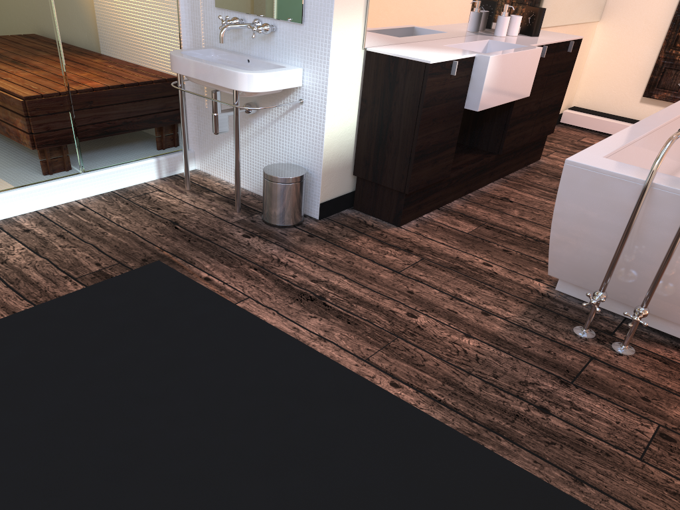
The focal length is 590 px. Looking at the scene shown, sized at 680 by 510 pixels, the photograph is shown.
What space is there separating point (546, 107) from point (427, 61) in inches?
64.5

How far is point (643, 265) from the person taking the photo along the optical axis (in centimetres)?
223

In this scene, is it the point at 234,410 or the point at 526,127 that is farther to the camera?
the point at 526,127

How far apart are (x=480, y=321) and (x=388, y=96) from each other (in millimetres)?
1202

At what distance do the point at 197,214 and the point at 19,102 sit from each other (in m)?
0.95

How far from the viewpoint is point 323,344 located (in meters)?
2.19

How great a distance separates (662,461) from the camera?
182cm

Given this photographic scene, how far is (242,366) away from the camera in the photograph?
82 centimetres

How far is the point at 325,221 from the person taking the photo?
3132 millimetres

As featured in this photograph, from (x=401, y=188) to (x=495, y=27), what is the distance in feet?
4.83

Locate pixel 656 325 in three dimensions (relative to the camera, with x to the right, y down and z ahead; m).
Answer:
(1.29, 0.19, 2.40)

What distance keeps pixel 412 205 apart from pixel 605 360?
130cm

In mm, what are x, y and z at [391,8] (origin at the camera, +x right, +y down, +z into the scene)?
(250, -1314, 2861)

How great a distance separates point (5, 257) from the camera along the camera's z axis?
2559 mm

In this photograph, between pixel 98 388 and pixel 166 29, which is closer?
pixel 98 388

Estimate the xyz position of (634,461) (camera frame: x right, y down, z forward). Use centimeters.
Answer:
(90, 56, 181)

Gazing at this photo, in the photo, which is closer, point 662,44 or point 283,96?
point 283,96

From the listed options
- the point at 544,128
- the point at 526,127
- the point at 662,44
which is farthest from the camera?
the point at 662,44

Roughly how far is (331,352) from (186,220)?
1288 mm

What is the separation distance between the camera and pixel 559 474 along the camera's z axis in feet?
5.72

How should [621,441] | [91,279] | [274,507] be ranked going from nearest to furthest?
[274,507] → [621,441] → [91,279]

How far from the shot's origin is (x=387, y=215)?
3.16m

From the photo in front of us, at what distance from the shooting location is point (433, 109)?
2840 millimetres
